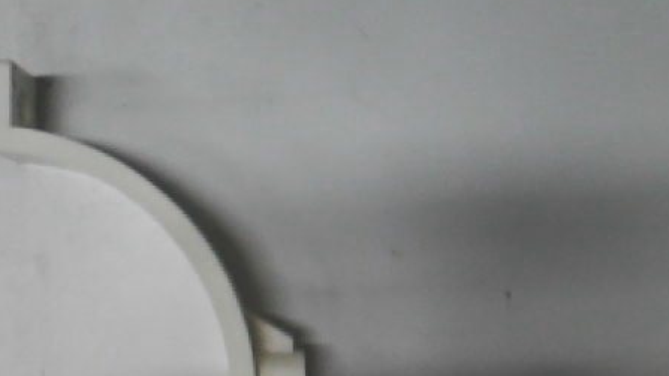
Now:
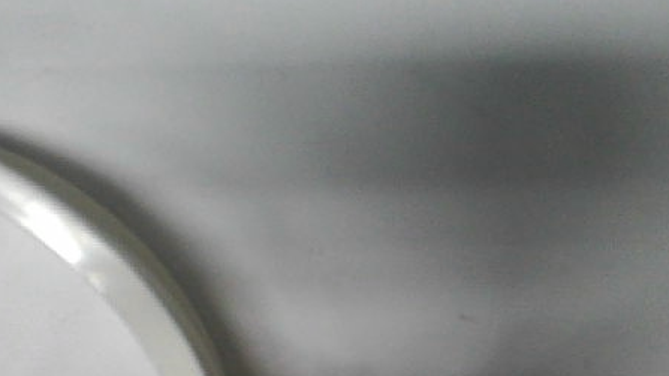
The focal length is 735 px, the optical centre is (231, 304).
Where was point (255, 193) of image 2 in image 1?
[260, 182]
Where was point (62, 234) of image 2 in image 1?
[143, 196]
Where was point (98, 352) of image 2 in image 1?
[157, 290]
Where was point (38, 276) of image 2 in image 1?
[118, 239]
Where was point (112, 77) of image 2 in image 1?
[168, 110]
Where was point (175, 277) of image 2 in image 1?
[209, 238]
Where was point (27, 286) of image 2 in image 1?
[111, 246]
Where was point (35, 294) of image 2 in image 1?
[116, 251]
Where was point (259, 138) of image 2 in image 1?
[262, 147]
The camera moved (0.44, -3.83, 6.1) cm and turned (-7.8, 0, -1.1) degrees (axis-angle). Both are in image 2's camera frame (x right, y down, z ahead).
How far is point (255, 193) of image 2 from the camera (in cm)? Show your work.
Match in image 1: (260, 182)
Lens distortion: small
Without the rotation = (260, 182) rotated by (7.8, 0, 1.1) degrees = (264, 77)
Parallax in y = 77 - 193 = -116 px
Pixels from centre = 77 - 304 = -227 px
Depth = (focal length × move down - pixels from centre × move ahead) / parallax = (735 × (-3.83) - (-227) × 6.1) / (-116) = (-2815.05 - (-1384.7)) / (-116) = -1430.35 / (-116) = 12.3 cm
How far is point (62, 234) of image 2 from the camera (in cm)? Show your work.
Match in image 1: (143, 196)
Lens distortion: small
Without the rotation = (143, 196) rotated by (7.8, 0, 1.1) degrees = (143, 89)
Parallax in y = 89 - 234 = -145 px
Pixels from centre = 89 - 304 = -215 px
Depth = (focal length × move down - pixels from centre × move ahead) / parallax = (735 × (-3.83) - (-215) × 6.1) / (-145) = (-2815.05 - (-1311.5)) / (-145) = -1503.55 / (-145) = 10.4 cm
